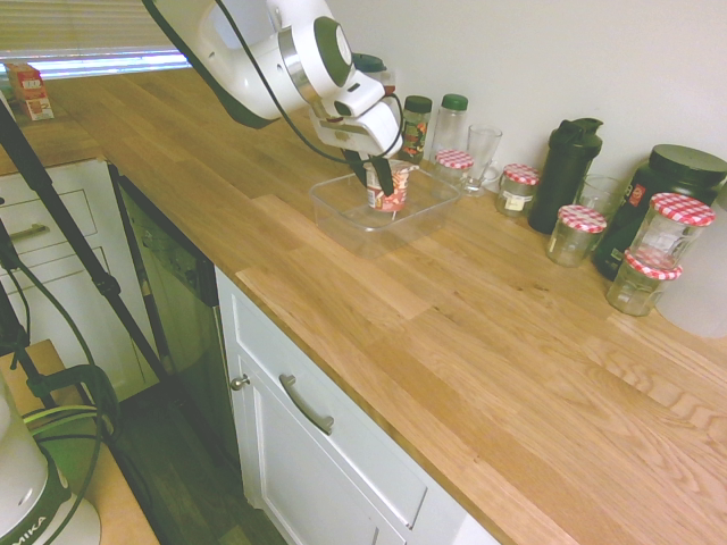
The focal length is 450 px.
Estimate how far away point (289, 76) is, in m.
0.55
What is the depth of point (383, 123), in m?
0.66
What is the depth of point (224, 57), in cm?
52.2
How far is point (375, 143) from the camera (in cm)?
68.1
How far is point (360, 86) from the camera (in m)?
0.65
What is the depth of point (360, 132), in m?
0.69
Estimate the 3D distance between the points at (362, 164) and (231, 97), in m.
0.30
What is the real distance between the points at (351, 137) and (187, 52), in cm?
29.9
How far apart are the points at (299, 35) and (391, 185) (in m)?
0.31
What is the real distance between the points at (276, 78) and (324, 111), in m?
0.14
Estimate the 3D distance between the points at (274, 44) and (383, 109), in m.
0.18
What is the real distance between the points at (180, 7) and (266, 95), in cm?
16.1
